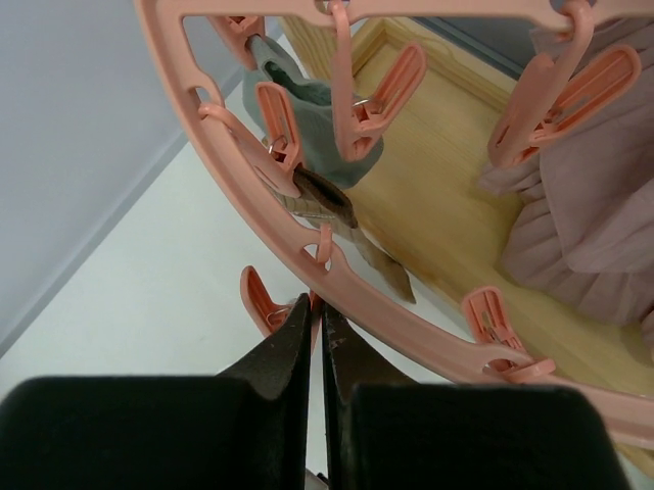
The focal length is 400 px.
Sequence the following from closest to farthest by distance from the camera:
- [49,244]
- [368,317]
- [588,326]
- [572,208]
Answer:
[368,317], [572,208], [588,326], [49,244]

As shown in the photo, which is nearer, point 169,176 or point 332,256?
point 332,256

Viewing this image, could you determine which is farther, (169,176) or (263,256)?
(169,176)

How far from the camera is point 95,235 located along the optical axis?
2.130ft

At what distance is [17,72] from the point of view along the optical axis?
43.2 centimetres

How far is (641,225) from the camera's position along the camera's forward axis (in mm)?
256

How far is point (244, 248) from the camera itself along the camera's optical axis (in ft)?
1.838

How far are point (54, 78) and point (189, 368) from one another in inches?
15.54

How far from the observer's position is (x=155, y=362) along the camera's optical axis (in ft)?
1.855

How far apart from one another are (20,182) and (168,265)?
8.36 inches

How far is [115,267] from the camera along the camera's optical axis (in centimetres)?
62.1

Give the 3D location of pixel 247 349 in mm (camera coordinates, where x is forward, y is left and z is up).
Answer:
(529, 105, -134)

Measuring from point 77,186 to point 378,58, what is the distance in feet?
1.537

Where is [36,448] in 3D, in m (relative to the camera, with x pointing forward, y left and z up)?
(0.030, 0.022, -0.015)

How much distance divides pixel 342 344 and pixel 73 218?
0.650 metres

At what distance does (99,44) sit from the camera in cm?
46.9

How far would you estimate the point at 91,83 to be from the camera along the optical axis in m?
0.493
